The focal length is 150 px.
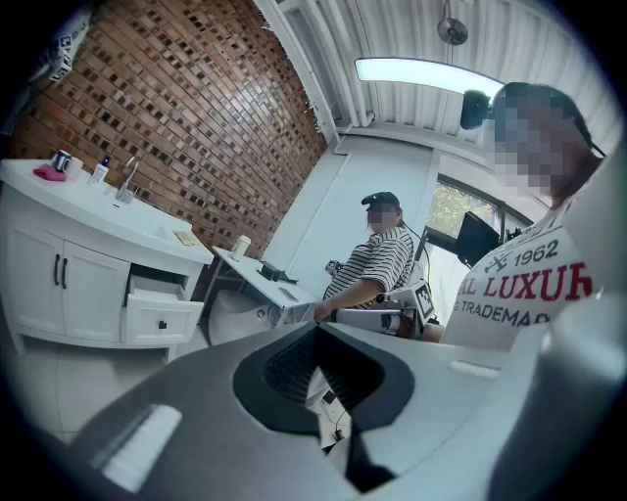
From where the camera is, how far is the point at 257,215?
142.0 centimetres

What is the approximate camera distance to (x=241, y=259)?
1168mm

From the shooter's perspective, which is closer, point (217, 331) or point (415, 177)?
point (217, 331)

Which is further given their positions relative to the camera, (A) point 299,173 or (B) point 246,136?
(A) point 299,173

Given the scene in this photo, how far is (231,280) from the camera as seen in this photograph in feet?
4.214

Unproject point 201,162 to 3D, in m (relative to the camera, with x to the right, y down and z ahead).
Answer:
(-0.804, -0.608, 0.808)

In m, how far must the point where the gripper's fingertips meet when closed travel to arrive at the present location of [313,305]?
1.057

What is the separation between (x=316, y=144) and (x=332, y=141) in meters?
0.390

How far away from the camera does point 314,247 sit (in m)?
1.490

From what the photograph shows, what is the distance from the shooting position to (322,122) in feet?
5.378

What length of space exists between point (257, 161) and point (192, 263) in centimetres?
104.3

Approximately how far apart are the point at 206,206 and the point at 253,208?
1.497 ft

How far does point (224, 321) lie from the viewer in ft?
2.969

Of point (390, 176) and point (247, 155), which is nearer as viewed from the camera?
point (247, 155)

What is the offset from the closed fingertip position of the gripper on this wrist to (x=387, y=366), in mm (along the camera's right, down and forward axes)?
(24, -2, -60)

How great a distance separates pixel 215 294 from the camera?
1.177 metres

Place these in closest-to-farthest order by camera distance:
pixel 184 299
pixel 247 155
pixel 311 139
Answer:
1. pixel 184 299
2. pixel 247 155
3. pixel 311 139

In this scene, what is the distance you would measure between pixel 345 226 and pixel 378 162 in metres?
0.955

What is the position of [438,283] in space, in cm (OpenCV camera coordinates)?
(124.6, 35.4, 121.3)

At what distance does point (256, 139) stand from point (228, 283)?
4.381 ft

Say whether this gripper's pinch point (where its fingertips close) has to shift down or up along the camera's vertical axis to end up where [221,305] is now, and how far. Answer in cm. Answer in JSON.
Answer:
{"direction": "down", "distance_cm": 37.9}

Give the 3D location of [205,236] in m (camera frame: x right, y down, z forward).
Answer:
(-0.891, -0.098, 1.041)

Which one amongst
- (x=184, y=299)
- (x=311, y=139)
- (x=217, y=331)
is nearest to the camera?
(x=184, y=299)

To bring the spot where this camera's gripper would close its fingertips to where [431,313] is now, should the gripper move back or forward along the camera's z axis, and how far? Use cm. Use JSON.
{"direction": "forward", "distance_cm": 9.3}

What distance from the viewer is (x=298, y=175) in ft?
5.552

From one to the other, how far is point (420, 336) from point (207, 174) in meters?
1.363

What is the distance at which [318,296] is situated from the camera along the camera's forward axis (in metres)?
1.309
